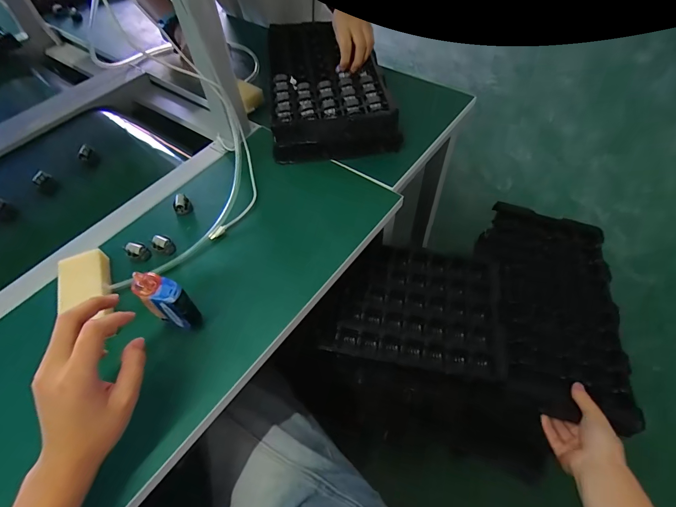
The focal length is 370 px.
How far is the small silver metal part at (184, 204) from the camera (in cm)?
53.9
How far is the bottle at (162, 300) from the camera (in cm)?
40.7
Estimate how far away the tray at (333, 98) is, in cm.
68.1
